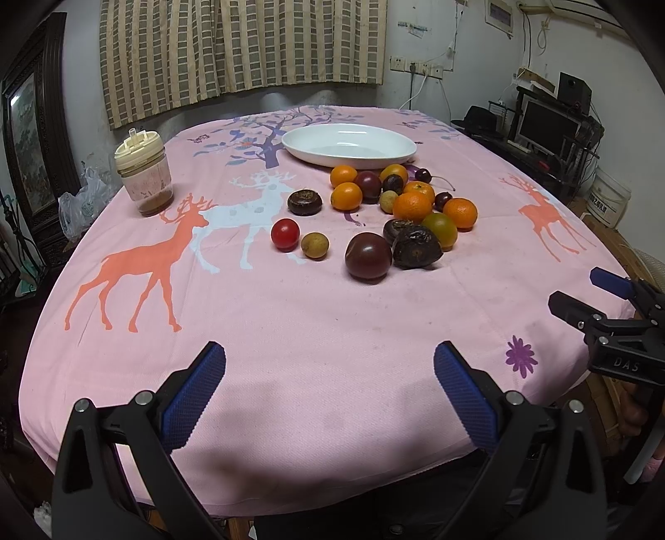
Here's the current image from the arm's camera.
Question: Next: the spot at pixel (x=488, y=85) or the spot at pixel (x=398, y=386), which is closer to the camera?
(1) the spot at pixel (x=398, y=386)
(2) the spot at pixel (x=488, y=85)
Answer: (1) the spot at pixel (x=398, y=386)

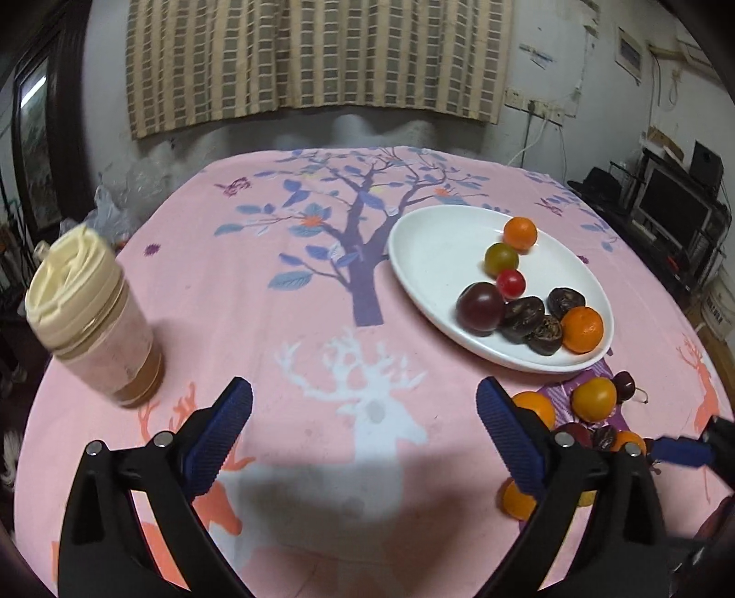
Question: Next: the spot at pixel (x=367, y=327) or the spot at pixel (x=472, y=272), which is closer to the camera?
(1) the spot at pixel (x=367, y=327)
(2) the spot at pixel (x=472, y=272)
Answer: (1) the spot at pixel (x=367, y=327)

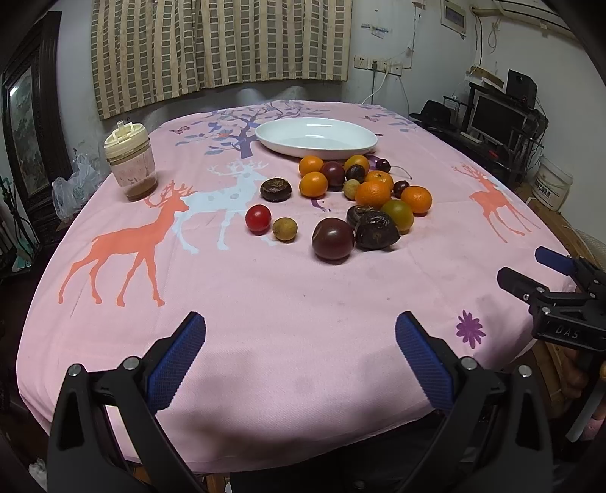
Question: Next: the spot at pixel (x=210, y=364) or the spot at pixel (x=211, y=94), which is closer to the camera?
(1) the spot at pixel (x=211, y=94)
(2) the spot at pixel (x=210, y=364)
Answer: (2) the spot at pixel (x=210, y=364)

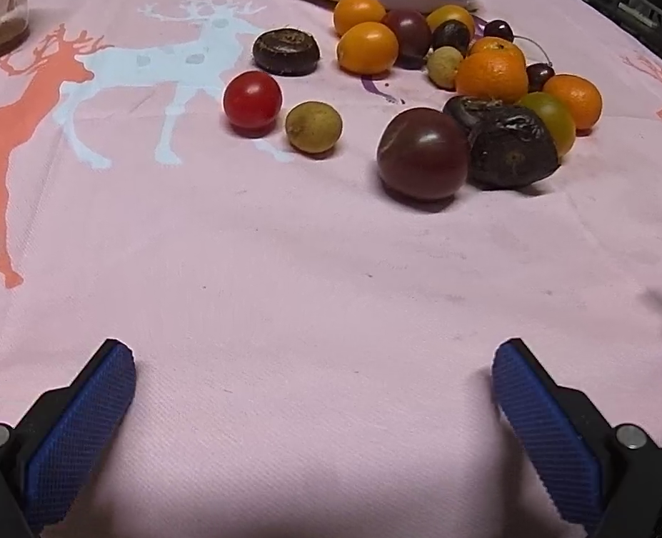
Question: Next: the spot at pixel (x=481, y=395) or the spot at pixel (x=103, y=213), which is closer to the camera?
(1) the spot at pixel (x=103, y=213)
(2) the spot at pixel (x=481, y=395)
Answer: (2) the spot at pixel (x=481, y=395)

